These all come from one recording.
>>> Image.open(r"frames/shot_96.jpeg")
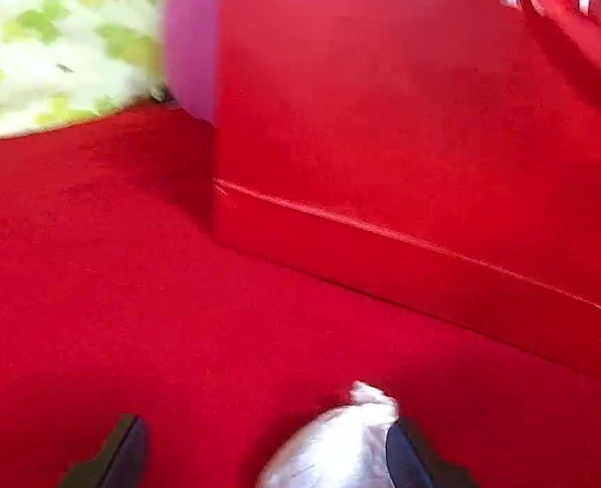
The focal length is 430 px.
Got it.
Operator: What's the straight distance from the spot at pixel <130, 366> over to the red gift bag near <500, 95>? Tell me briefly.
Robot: Somewhere around 196 mm.
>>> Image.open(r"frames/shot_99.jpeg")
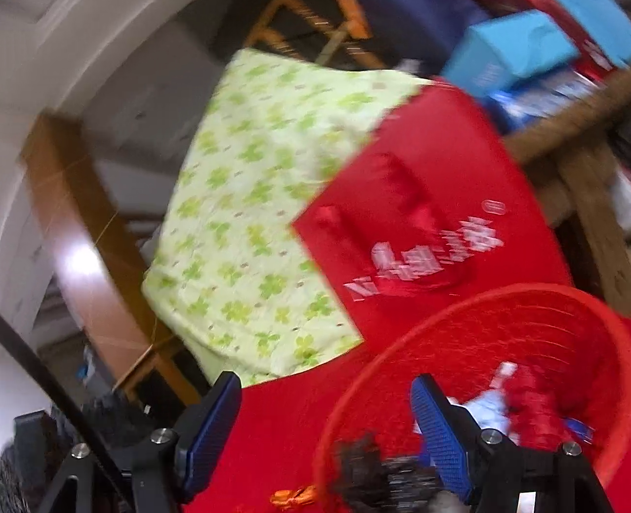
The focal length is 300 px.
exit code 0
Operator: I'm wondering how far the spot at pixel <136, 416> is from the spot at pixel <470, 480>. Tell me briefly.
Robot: Just about 1391 mm.
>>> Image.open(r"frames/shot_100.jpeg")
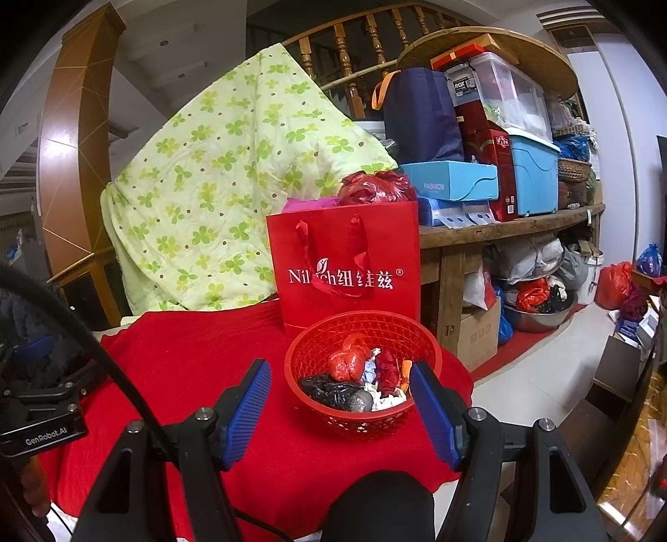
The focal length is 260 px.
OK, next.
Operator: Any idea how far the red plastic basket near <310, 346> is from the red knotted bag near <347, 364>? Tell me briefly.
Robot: 109 mm or so.
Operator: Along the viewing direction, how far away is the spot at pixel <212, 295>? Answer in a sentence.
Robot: The depth is 1046 mm.
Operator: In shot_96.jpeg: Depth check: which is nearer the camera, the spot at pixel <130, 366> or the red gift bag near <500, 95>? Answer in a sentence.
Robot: The red gift bag near <500, 95> is closest.
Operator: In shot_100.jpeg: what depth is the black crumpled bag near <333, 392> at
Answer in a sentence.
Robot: The depth is 332 mm.
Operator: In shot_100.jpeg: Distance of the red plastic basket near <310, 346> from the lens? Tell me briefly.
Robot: 447 mm.
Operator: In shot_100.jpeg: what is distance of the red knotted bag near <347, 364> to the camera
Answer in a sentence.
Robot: It's 358 mm away.
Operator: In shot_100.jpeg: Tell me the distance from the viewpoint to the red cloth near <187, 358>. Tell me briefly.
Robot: Close to 671 mm.
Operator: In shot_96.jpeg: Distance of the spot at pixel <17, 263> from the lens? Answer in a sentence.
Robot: I'd estimate 237 mm.
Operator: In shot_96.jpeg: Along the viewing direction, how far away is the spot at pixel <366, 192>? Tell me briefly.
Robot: About 184 mm.
